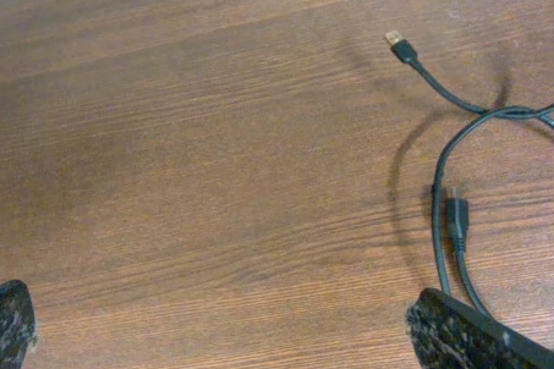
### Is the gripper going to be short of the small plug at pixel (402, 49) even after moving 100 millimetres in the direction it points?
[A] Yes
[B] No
A

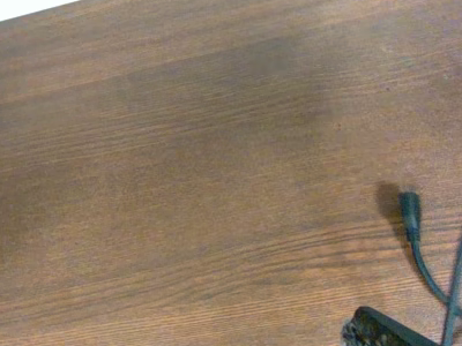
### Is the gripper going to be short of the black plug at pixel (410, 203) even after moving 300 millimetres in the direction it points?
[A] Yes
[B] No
B

